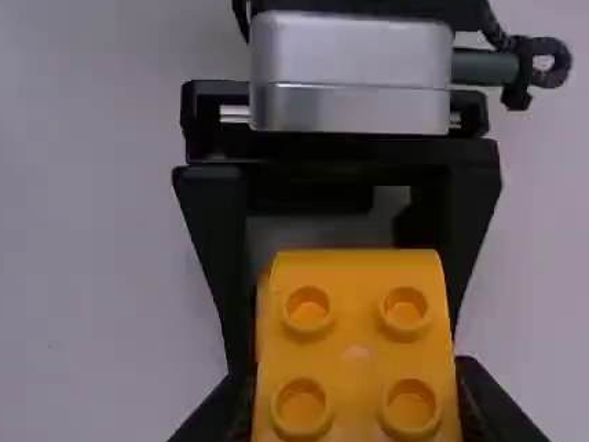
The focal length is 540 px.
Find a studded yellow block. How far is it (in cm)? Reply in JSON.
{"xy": [357, 439], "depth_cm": 7.9}
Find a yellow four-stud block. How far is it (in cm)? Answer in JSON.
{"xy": [357, 360], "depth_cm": 8.6}
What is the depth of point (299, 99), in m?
0.111
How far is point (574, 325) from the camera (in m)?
0.214
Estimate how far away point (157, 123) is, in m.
0.255
